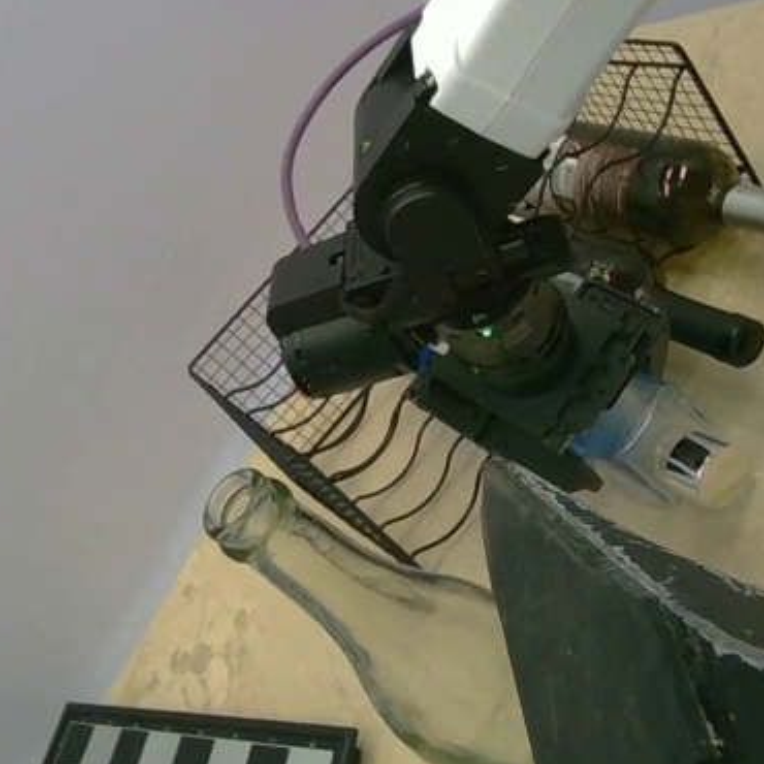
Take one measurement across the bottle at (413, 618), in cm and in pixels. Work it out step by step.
True size: about 5.7 cm
Edge pixels: (357, 672), (456, 578)
Size in the image = sqrt((456 - 357)^2 + (672 - 578)^2) = 137 px
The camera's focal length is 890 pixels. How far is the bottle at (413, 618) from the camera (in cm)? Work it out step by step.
Distance = focal length * true size / size in the image = 890 * 5.7 / 137 = 37.0 cm
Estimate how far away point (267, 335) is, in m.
0.885
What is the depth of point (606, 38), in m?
0.304
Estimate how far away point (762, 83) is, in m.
0.697
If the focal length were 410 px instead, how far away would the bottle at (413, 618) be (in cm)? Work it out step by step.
Distance = focal length * true size / size in the image = 410 * 5.7 / 137 = 17.1 cm
